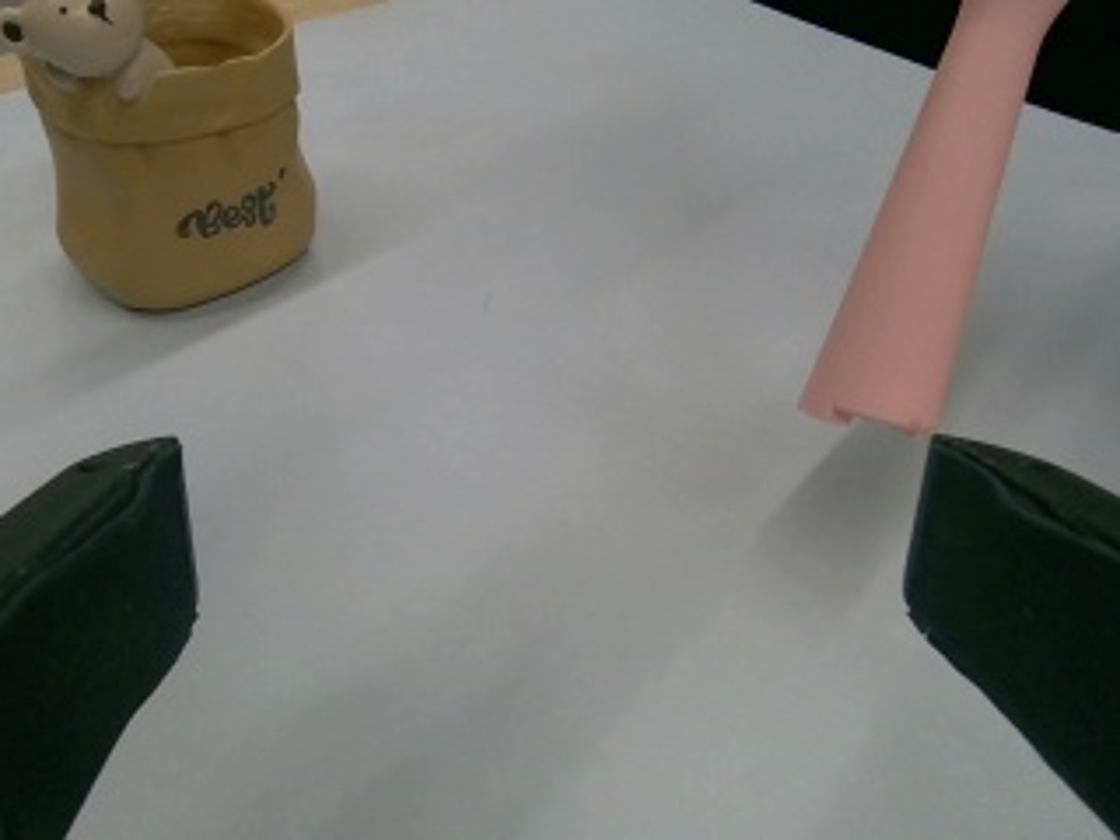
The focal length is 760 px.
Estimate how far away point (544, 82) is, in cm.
39.6
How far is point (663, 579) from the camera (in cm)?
19.8
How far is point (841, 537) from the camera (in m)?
0.211
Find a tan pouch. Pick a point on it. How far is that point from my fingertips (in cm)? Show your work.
Where the fingertips would meet: at (534, 470), depth ≈ 11.4 cm
Tan pouch: at (183, 173), depth ≈ 22.1 cm
Forward = object depth - fingertip depth = 22.1 - 11.4 = 10.7 cm
Right of the fingertips ≈ -9.3 cm
Down from the fingertips ≈ -8.0 cm
Straight-line distance = √(forward² + right² + down²) = √(10.7² + (-9.3)² + (-8.0)²) = 16.3 cm
